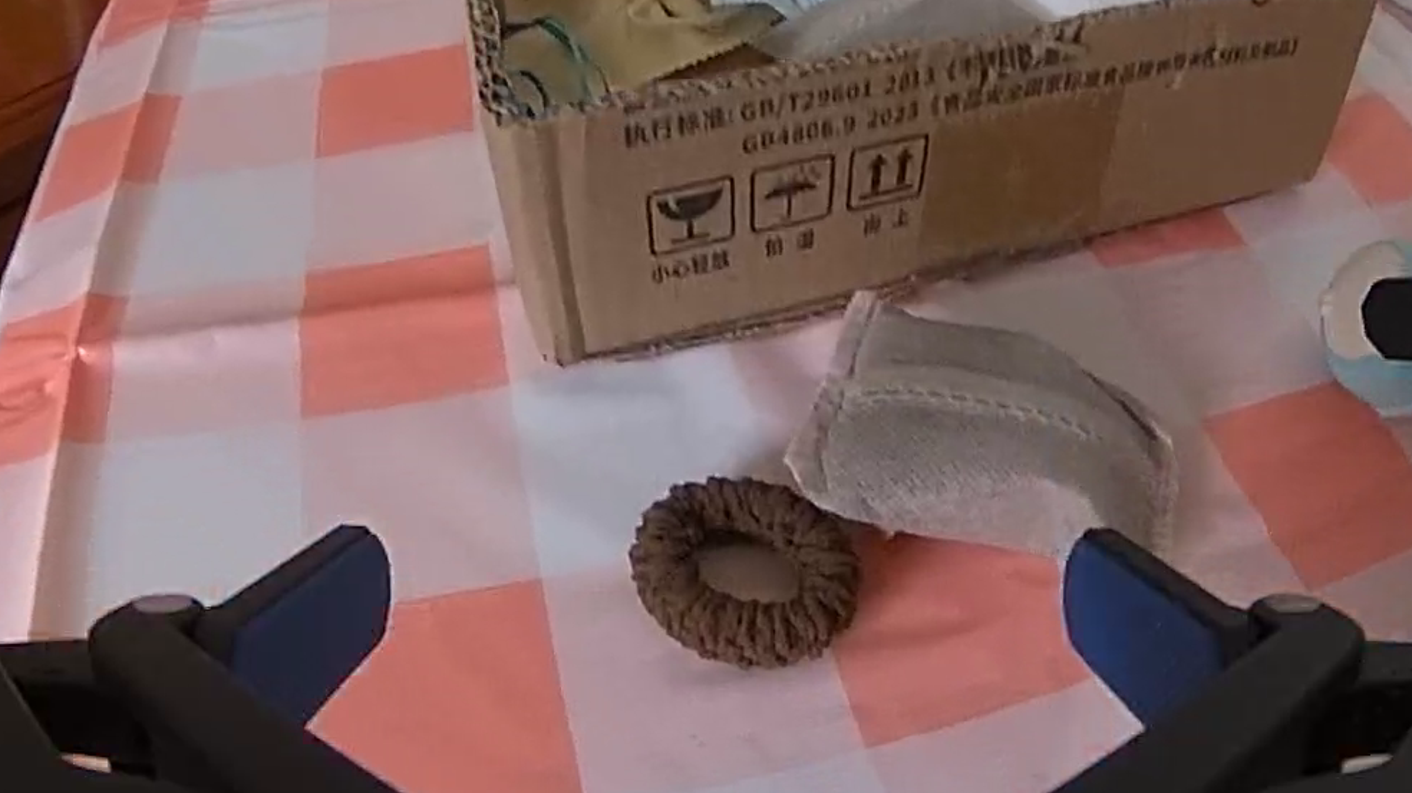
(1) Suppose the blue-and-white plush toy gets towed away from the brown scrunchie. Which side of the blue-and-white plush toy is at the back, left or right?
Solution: left
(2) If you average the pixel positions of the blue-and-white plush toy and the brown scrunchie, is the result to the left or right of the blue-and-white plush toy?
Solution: left
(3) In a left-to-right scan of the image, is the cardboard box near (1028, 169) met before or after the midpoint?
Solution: after
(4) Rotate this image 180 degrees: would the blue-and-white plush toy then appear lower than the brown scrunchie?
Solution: yes
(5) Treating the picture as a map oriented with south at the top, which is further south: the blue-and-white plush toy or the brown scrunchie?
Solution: the blue-and-white plush toy
